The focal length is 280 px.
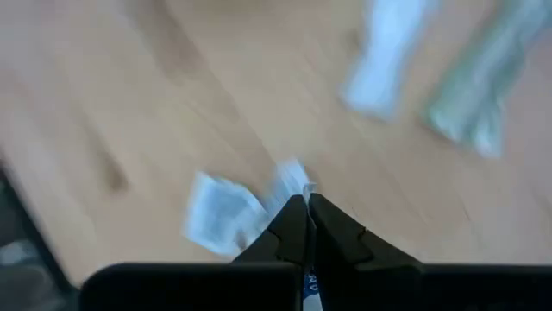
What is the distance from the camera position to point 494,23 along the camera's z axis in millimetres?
124

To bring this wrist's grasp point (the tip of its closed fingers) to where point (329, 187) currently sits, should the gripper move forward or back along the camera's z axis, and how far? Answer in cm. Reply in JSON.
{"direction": "forward", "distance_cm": 4.3}

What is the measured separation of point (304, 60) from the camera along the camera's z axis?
6.01 inches

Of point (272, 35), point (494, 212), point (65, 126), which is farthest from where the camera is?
point (65, 126)

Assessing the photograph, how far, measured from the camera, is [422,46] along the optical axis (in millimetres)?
133

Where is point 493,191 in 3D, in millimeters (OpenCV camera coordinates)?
(101, 16, 129)

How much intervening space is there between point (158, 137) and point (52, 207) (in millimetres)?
118

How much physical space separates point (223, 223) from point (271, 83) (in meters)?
0.087

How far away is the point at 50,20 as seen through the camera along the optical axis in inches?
8.21

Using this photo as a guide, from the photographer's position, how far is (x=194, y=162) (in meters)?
0.177

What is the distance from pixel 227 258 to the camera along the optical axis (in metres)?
0.174

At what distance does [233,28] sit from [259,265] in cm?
15.8

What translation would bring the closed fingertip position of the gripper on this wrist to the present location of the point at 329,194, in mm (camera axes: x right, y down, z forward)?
(18, 2, 43)

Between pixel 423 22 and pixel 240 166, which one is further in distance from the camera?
pixel 240 166

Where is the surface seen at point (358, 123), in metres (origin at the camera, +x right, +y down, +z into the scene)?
(0.043, -0.017, 0.146)

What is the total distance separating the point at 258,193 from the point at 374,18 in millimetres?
111

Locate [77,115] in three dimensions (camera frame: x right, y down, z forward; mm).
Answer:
(-148, -31, 206)

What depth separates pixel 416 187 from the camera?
13.9cm

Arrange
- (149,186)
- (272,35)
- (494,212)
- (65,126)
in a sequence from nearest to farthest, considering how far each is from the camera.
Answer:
(494,212)
(272,35)
(149,186)
(65,126)

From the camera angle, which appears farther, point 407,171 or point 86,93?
point 86,93

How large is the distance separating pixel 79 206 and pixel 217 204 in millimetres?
122

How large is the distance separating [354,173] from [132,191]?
14.9 centimetres

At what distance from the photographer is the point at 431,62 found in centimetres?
13.3

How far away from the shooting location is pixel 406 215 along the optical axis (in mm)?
141

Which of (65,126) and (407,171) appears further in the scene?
(65,126)

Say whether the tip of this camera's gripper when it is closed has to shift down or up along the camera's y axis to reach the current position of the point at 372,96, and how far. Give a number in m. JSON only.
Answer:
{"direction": "up", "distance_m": 0.049}

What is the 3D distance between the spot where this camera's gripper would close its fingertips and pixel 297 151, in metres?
0.052
